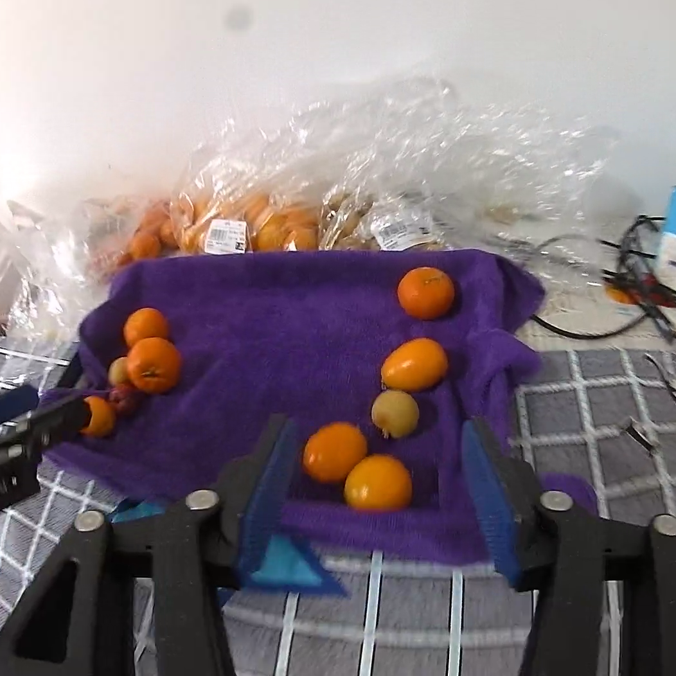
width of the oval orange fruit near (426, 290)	1.7in
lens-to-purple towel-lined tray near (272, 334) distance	11.8in
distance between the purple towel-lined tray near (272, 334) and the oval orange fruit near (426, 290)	4.8in
